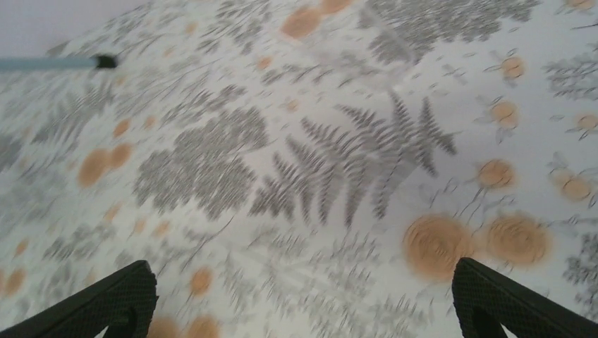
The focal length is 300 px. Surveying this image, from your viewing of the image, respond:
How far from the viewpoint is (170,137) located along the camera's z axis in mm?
311

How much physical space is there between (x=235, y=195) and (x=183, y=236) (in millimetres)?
59

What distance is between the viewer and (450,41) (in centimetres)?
22.8

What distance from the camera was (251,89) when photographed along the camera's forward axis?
0.290 metres

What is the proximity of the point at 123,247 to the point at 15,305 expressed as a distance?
5.68 inches

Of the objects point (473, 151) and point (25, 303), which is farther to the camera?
point (25, 303)

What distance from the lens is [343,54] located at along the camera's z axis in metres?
0.262

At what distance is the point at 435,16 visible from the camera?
0.240m

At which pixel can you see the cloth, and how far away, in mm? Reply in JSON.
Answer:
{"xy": [307, 303], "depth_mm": 199}

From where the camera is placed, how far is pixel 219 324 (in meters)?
0.217

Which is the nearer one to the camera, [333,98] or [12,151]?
[333,98]

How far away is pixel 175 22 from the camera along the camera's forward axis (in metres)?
0.388

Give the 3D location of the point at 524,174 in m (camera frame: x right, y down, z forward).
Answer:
(0.132, 0.002, 0.177)

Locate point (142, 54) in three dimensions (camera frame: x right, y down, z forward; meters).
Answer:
(-0.207, -0.153, 0.392)

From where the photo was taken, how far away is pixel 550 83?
190 mm

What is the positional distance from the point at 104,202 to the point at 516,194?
0.359 metres

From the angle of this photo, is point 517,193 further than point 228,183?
No

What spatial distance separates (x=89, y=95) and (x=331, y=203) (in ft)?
1.255
